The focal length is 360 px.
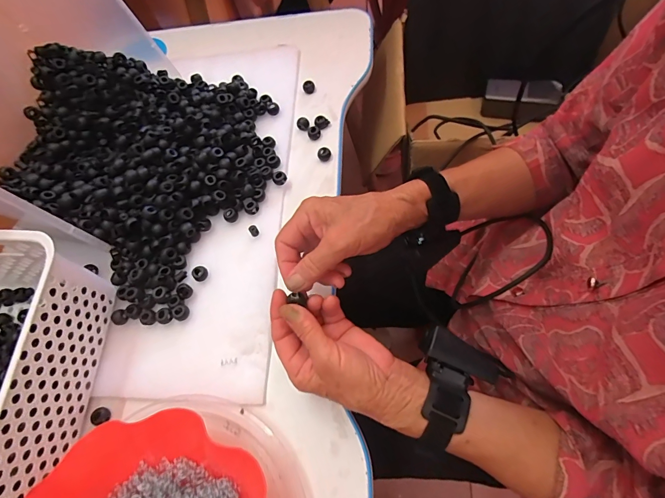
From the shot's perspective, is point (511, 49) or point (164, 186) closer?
point (164, 186)

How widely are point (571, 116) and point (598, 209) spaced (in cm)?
12.0

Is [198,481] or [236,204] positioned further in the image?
[236,204]

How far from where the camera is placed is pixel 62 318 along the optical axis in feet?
1.129

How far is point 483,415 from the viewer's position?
1.022 ft

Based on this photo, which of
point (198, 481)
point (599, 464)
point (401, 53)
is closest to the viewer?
point (599, 464)

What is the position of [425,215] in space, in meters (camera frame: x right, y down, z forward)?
(0.088, -0.032, 0.342)

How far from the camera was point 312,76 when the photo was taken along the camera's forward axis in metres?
0.553

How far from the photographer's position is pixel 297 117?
51.2cm

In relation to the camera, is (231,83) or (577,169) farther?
(231,83)

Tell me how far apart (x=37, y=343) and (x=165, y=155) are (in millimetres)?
260

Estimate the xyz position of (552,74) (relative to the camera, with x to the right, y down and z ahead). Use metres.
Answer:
(0.400, -0.317, 0.659)

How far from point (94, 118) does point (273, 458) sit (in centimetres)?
48.8

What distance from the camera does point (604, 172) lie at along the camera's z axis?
10.70 inches

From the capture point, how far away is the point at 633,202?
0.826 feet

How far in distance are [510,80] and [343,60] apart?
0.334 metres

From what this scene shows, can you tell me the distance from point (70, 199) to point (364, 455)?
1.411ft

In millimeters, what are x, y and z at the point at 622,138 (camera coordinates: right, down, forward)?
(212, -81, 264)

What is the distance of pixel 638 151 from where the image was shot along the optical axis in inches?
9.74

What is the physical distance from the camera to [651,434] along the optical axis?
0.685ft

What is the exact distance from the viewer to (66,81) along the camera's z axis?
0.494 metres

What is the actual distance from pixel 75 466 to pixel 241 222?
0.286 meters

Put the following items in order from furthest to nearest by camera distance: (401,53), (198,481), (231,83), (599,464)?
1. (401,53)
2. (231,83)
3. (198,481)
4. (599,464)
